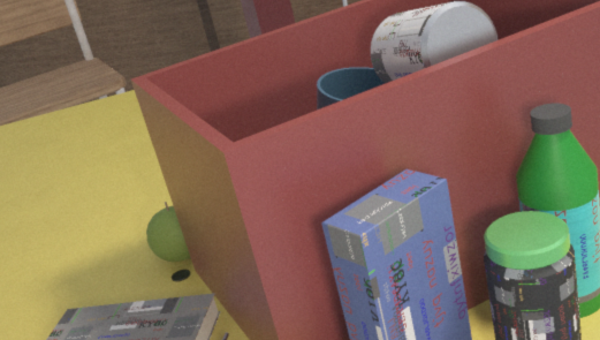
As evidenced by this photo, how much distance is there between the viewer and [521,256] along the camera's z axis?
1.739 ft

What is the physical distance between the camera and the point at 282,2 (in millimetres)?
2281

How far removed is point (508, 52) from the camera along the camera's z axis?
620mm

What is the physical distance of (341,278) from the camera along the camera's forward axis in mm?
555

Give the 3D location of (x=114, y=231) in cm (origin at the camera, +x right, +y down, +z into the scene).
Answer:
(-23.0, 7.6, 99.0)

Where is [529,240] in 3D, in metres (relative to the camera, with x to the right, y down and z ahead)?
(0.158, 0.048, 0.541)

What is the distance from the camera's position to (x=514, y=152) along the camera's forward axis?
2.141 ft

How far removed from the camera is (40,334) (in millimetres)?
808

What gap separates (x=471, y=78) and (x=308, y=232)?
174mm

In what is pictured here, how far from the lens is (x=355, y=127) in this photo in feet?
1.90

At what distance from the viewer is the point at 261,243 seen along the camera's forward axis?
57.5cm

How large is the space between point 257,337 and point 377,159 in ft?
0.65

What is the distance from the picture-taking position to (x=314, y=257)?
0.60 meters

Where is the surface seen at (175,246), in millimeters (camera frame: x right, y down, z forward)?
(-133, 81, 848)
